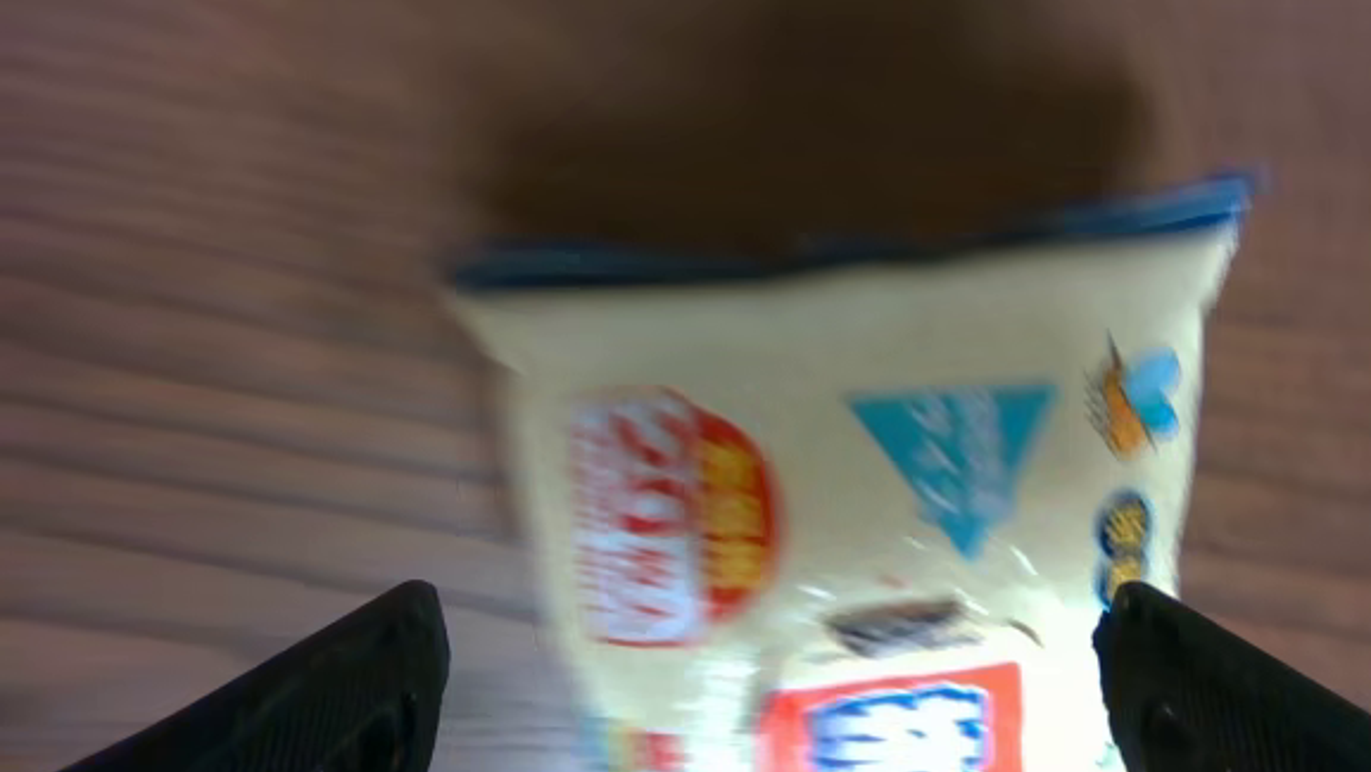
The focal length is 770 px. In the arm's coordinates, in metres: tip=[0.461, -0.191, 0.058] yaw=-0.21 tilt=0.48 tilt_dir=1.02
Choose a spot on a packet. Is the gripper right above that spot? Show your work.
Packet: at (851, 443)
Where the gripper would land: (723, 554)
Gap right in the picture ≈ 0.020 m
Gap up in the picture ≈ 0.020 m
Picture right, in the arm's axes = (cos(yaw), sin(yaw)) = (cos(-0.21), sin(-0.21)) = (0.978, -0.208)
Picture up, in the arm's axes = (-sin(yaw), cos(yaw)) = (0.208, 0.978)
Move = gap right · picture right + gap up · picture up = 0.020 · (0.978, -0.208) + 0.020 · (0.208, 0.978) = (0.024, 0.015) m
Goal = tip + move = (0.461, -0.191) + (0.024, 0.015) = (0.485, -0.176) m
Distance to move = √(0.024² + 0.015²) = 0.028 m
Lined up (within 0.02 m)? 0.028 ≥ 0.02, so no
